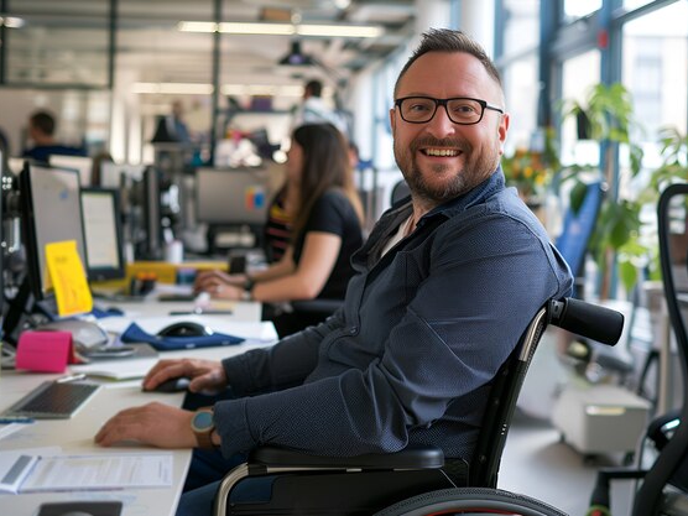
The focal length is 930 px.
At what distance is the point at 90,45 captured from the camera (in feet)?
35.5

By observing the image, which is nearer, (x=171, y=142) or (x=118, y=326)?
(x=118, y=326)

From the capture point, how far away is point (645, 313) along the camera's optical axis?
5303 millimetres

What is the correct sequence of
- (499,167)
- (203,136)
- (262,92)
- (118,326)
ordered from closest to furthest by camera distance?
(499,167)
(118,326)
(203,136)
(262,92)

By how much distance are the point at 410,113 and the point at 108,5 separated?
1012 cm

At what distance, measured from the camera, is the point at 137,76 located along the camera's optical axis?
13115mm

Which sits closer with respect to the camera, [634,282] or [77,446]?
[77,446]

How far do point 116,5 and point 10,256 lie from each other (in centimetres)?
880

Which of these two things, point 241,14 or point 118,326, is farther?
point 241,14

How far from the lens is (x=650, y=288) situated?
406 cm

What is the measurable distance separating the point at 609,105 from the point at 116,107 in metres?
8.20

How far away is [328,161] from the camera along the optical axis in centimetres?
369

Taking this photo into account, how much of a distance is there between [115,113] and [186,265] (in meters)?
7.49

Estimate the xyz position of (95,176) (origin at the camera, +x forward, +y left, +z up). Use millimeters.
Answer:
(5456, 1448, 477)

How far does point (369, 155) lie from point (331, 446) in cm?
1334

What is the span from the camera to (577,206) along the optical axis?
4314 mm

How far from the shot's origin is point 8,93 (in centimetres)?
1051

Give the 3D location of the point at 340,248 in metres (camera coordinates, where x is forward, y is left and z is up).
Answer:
(3.56, 0.01, 0.04)

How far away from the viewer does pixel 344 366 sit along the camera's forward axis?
162 centimetres

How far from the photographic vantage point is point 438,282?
1373mm

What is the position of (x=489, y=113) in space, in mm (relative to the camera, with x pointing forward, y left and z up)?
(1584, -248, 247)

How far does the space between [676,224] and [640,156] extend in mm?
535

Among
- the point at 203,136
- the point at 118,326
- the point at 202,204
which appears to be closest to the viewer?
the point at 118,326
